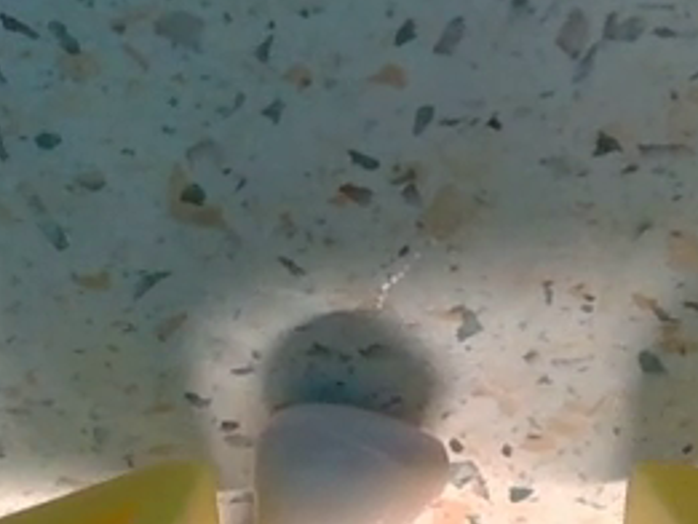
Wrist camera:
How far back from the lens is the pale earbud @ (322,490)?
Answer:
0.089 metres
What's the depth of point (525,257) in this frame?
Answer:
0.087 metres
Judging from the image, how far is point (271,356) from the pale earbud @ (322,490)?
Answer:
0.012 metres
